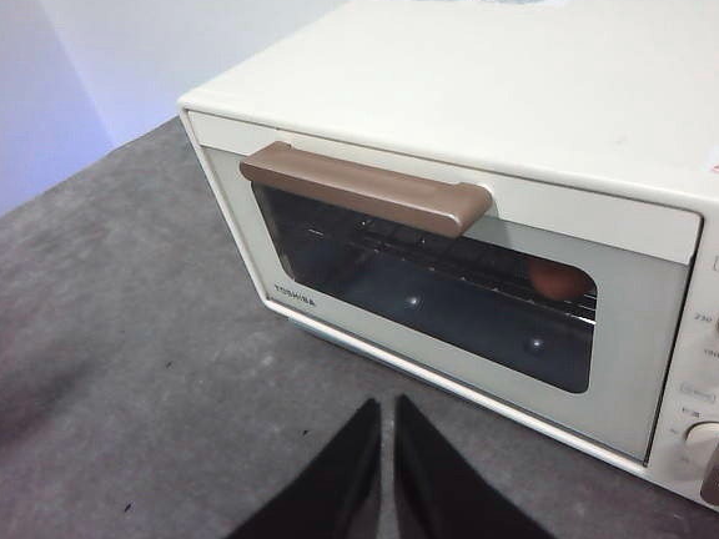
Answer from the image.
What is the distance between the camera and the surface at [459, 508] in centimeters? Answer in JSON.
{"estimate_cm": 7.6}

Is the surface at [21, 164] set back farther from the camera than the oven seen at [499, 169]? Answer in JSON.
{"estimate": true}

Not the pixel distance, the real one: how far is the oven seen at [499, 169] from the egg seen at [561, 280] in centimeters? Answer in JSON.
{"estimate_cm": 6.7}

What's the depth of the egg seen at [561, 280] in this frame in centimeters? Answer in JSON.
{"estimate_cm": 25.9}

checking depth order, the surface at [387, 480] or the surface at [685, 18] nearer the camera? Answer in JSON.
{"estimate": "surface at [685, 18]"}

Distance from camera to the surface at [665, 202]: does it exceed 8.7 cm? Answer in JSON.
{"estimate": true}

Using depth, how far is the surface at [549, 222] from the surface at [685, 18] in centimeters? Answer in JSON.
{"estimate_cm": 16.4}

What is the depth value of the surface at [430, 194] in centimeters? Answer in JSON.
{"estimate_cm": 23.8}

